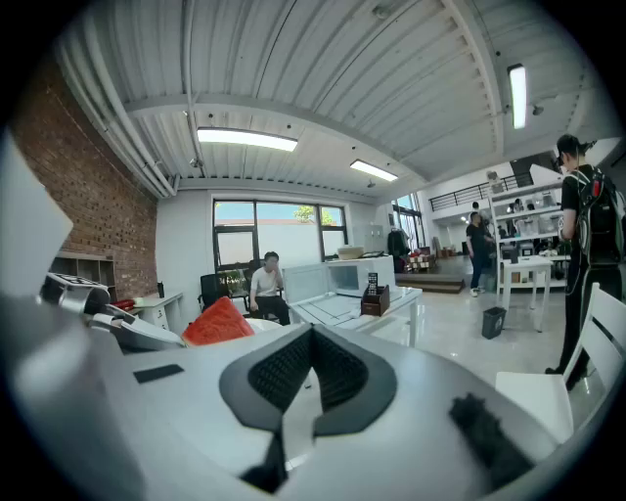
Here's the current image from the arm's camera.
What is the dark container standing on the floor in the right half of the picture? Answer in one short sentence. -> It is a dark waste bin.
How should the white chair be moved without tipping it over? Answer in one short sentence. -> Hold it firmly by the backrest and seat, and lift it level before moving it.
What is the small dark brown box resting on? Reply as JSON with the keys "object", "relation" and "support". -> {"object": "small dark brown box", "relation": "on", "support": "white table"}
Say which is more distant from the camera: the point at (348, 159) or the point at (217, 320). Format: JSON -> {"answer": "point at (348, 159)"}
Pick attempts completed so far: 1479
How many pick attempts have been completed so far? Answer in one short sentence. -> So far, 1479 pick attempts have been completed.
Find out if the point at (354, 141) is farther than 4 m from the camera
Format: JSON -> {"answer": false}
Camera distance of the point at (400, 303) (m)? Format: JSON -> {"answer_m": 0.73}
